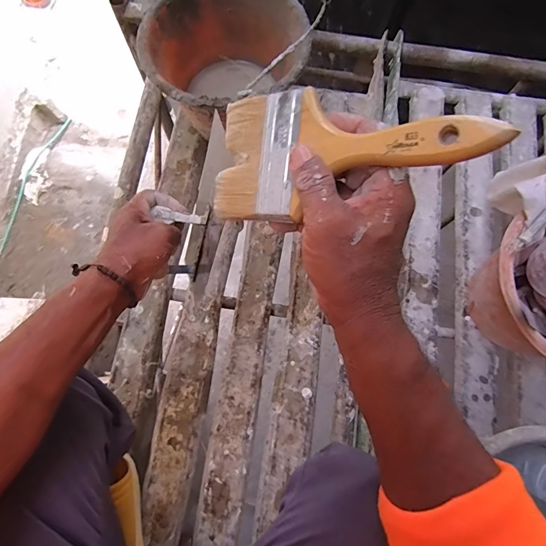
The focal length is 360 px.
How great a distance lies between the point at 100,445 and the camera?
38.0 cm

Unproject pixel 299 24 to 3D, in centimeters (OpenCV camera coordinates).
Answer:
(4.6, -43.7, 63.4)

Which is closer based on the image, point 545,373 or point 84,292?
point 84,292

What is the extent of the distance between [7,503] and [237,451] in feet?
1.22

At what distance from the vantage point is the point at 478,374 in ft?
2.21

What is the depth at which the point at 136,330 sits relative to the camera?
2.209 ft

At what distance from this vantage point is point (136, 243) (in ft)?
1.11

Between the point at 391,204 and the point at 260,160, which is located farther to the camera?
the point at 260,160

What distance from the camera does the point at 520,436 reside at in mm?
470

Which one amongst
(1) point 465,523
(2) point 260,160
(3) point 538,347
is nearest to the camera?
(1) point 465,523

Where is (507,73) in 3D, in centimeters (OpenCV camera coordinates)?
(57.2, -48.6, 88.1)

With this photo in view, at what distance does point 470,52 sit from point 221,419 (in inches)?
38.74

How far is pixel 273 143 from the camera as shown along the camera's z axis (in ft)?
0.91

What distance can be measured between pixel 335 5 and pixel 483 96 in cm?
170.9

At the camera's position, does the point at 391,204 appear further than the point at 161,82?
No

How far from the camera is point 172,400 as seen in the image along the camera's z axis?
25.42 inches

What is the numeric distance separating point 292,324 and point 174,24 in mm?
595

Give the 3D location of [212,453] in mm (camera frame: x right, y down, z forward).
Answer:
(-105, 312, 624)

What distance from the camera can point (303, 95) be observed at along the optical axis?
26.4 centimetres

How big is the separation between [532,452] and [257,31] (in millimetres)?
845

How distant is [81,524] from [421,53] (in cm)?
107.8

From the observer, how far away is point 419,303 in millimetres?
709

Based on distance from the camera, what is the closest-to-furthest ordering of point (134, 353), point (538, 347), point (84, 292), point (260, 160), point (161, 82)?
point (260, 160) → point (84, 292) → point (538, 347) → point (161, 82) → point (134, 353)
